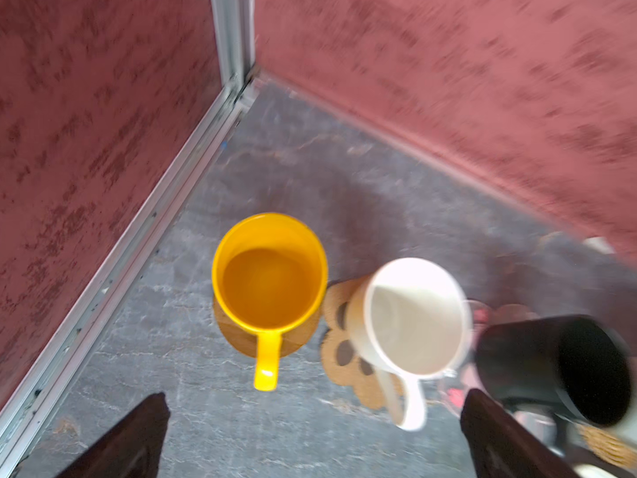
left/right shift for the brown disc coaster at column 234, row 338 (centimetres) ... 7.5 left
the tan paw coaster at column 345, row 355 left or right of hand ... right
